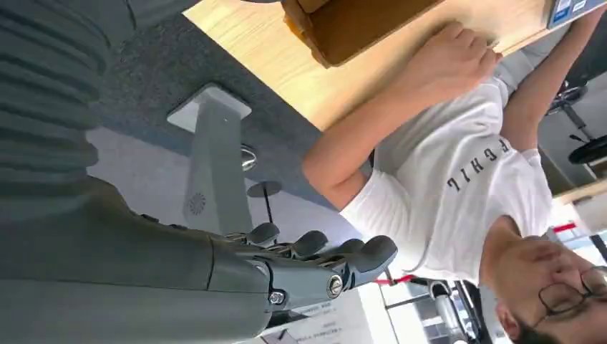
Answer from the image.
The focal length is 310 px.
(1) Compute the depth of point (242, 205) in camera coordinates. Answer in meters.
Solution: Roughly 1.325m from the viewpoint.
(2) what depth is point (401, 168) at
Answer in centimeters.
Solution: The camera is 72.6cm from point (401, 168).
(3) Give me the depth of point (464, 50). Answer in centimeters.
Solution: The depth is 42.0cm.
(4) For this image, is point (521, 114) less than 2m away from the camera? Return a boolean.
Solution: true
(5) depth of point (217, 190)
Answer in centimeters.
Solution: Its depth is about 125.1cm.
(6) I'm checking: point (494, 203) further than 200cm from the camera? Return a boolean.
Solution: false
